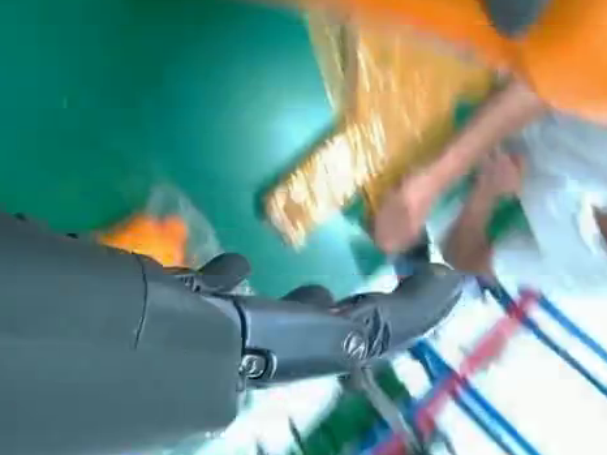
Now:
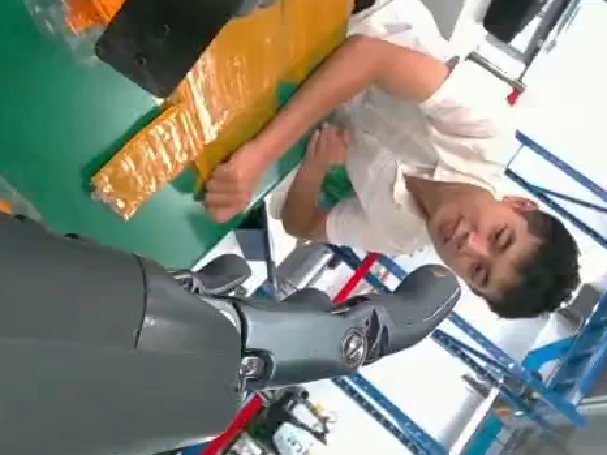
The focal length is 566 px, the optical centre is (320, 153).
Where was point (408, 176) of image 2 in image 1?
[597, 209]
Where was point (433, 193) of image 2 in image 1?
out of view
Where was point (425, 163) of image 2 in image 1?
out of view
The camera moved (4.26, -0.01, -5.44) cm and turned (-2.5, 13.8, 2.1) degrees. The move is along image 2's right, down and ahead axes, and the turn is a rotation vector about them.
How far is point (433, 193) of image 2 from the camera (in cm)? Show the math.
Same point in image 1: out of view, so can't triangulate
Depth ≈ 88.3 cm
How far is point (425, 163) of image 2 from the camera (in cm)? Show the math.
Same point in image 1: out of view, so can't triangulate
Depth ≈ 89.2 cm
